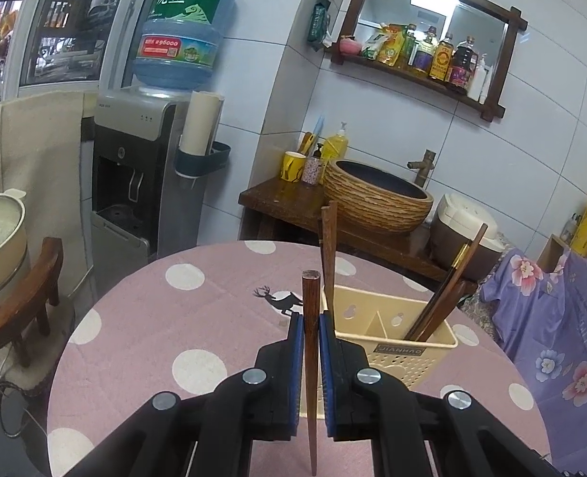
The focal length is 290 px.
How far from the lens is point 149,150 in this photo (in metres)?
0.69

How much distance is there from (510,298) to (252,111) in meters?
0.98

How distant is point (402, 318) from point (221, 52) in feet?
3.07

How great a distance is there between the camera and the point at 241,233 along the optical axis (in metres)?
1.02

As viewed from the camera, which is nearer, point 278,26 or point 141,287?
point 141,287

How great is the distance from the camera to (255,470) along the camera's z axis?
227mm

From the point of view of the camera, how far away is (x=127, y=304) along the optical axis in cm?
37.8

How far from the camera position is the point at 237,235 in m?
1.03

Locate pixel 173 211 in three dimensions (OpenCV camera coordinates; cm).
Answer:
(-37.8, -8.6, 86.6)

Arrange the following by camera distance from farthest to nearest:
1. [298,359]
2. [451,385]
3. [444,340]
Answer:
1. [451,385]
2. [444,340]
3. [298,359]

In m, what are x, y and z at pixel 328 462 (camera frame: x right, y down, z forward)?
(0.034, 0.245, 0.250)

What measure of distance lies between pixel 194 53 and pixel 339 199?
2.013 ft

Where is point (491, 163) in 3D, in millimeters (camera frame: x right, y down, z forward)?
(829, -324, 1001)

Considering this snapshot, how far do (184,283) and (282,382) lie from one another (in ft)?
1.39

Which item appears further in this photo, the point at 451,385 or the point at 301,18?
the point at 301,18

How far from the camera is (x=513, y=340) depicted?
67.2cm

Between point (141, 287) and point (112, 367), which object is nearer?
point (112, 367)

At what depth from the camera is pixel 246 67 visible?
802 mm

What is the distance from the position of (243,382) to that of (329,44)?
3.459 feet

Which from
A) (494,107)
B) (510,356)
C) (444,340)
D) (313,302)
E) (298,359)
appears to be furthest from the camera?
(494,107)

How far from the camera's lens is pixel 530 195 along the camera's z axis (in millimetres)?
973

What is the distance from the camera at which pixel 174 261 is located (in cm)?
50.1

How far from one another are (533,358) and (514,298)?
27.5 centimetres
